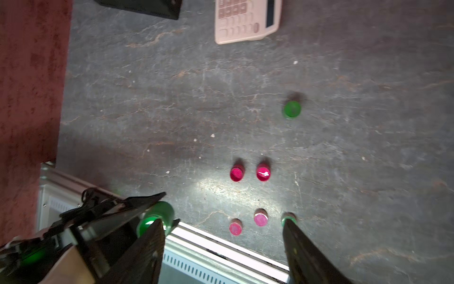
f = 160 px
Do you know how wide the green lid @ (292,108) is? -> I'd put it at 33 millimetres.
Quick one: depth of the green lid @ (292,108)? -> 321 millimetres from the camera.
